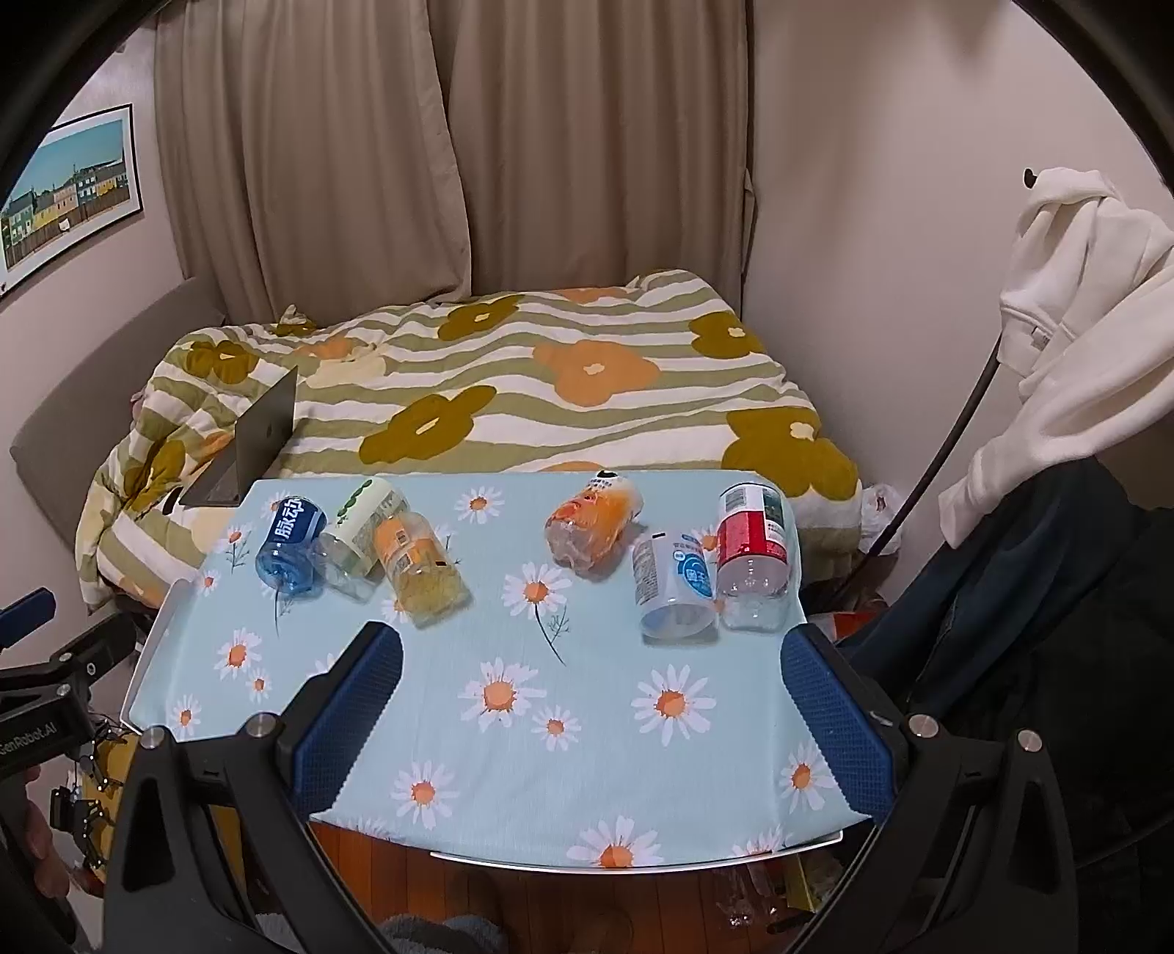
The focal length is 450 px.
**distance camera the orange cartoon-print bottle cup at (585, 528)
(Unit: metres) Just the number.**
0.383

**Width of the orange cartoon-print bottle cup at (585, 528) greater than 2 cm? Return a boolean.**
True

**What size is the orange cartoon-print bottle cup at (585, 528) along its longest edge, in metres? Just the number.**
0.100

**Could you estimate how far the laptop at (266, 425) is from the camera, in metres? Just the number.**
0.797

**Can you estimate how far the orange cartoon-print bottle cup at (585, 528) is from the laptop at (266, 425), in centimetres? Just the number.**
83.5

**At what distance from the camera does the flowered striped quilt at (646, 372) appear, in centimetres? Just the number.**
100.9

